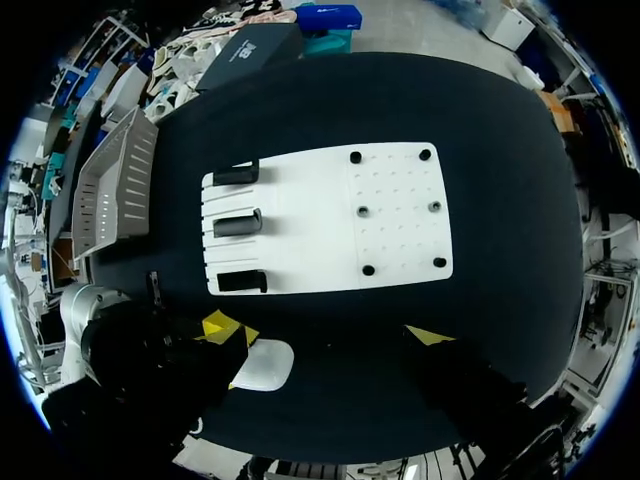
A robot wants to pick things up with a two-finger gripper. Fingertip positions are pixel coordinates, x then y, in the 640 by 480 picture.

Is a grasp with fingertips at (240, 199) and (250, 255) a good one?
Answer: Yes

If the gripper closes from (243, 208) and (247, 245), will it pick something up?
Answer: Yes

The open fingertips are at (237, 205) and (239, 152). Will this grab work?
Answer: Yes

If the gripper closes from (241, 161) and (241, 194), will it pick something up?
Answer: Yes

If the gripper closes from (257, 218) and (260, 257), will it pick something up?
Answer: No

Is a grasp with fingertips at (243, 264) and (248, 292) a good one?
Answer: Yes

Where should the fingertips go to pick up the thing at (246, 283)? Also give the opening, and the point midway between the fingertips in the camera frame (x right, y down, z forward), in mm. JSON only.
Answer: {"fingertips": [[246, 259], [251, 297]], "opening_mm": 43, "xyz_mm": [-86, 31, 228]}

